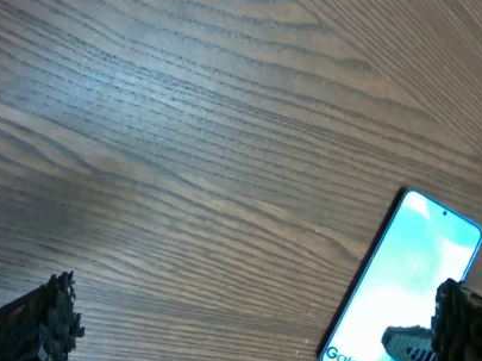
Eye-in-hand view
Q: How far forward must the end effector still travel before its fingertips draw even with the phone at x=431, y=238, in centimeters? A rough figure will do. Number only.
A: 20
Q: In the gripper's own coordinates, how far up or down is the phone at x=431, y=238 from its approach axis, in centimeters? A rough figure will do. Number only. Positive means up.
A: -13
